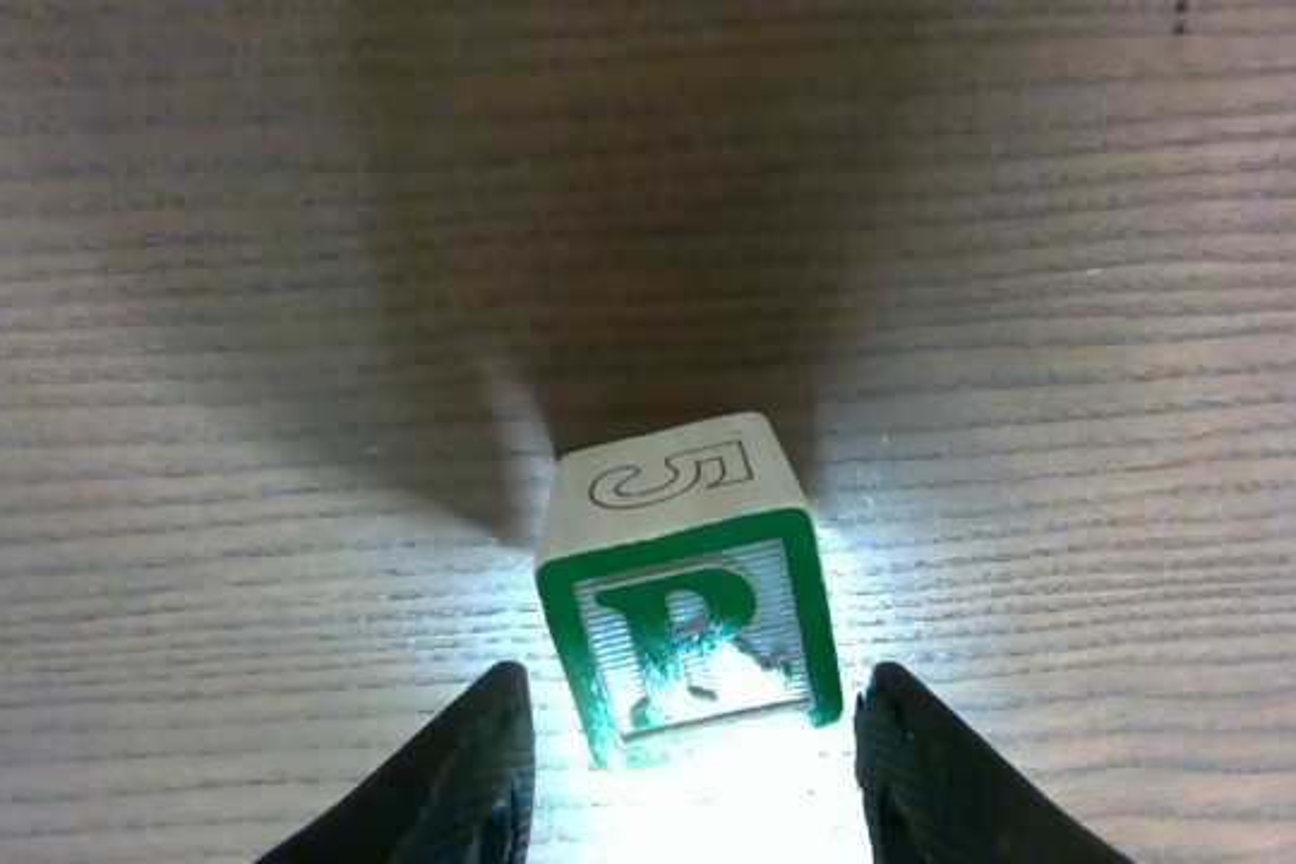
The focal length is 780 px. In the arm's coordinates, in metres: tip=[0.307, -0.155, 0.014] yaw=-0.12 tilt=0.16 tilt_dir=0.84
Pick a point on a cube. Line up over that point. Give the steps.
Cube: pixel (675, 567)
Going straight down, the gripper lands at: (682, 708)
Offset right in the image ≈ -0.001 m
Offset up in the image ≈ 0.023 m
Image right, in the arm's axes = (cos(yaw), sin(yaw)) = (cos(-0.12), sin(-0.12)) = (0.993, -0.120)
Image up, in the arm's axes = (-sin(yaw), cos(yaw)) = (0.120, 0.993)
Move = offset right * image right + offset up * image up = -0.001 * (0.993, -0.120) + 0.023 * (0.120, 0.993) = (0.002, 0.023) m
Goal = tip + move = (0.307, -0.155) + (0.002, 0.023) = (0.309, -0.132) m
Distance to move = sqrt(0.002^2 + 0.023^2) = 0.023 m
Lined up before moving (within 0.02 m)? 0.023 >= 0.02, so no
